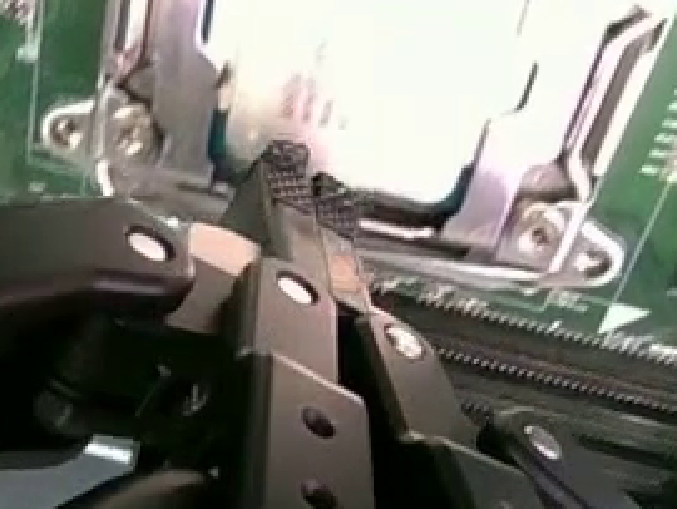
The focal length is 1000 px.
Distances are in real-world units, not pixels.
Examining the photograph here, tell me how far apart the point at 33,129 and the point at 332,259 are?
0.219 feet

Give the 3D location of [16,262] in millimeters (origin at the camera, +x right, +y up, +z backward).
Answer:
(-32, -1, -95)

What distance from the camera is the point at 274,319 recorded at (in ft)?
0.36

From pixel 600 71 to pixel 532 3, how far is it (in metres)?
0.02

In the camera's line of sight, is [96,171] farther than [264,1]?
Yes

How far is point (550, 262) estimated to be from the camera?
17.3 cm

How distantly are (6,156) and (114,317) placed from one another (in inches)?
3.32

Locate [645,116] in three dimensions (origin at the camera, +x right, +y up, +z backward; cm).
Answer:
(4.8, 2.2, -16.4)

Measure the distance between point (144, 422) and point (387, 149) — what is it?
0.07 m

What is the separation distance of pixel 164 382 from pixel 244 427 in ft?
0.08

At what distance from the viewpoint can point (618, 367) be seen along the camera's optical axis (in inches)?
7.34

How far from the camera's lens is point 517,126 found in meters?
0.16

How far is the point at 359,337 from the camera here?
0.411 feet

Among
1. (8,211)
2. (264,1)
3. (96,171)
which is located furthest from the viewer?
(96,171)

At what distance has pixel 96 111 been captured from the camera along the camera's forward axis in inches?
6.50

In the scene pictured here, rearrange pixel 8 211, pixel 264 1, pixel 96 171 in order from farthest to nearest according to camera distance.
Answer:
pixel 96 171
pixel 264 1
pixel 8 211

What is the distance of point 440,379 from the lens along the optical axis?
0.410ft

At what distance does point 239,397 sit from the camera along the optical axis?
9.4 centimetres

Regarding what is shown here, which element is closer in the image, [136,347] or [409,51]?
[136,347]

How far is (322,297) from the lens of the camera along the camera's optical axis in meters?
0.12

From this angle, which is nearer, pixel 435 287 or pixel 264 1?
pixel 264 1

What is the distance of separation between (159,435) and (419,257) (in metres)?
0.08

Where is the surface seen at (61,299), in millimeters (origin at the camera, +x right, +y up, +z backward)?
(-27, -4, -96)
